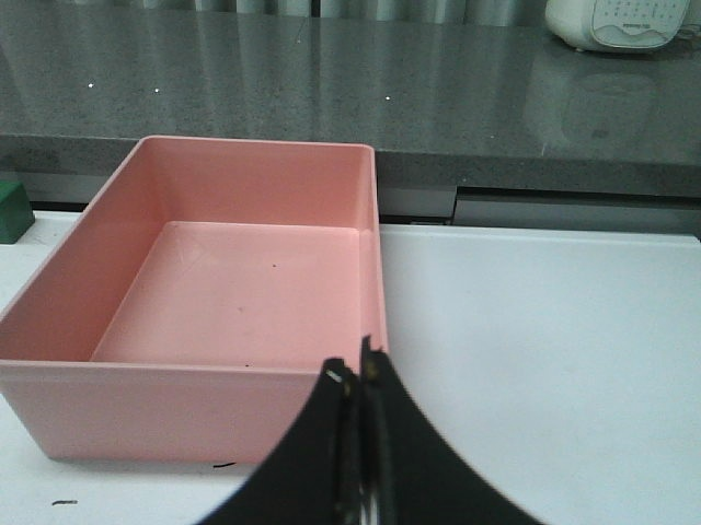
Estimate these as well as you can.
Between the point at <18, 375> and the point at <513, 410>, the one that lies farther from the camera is the point at <513, 410>.
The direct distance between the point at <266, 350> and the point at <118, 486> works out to 146 millimeters.
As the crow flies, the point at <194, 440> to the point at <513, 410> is 236 millimeters.
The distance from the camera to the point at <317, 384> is 99 millimeters.
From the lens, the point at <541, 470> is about 376 millimeters away.
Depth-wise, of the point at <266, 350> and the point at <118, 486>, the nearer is the point at <118, 486>.
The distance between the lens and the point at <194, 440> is 350 millimeters.
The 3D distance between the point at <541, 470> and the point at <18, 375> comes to 338 millimeters.
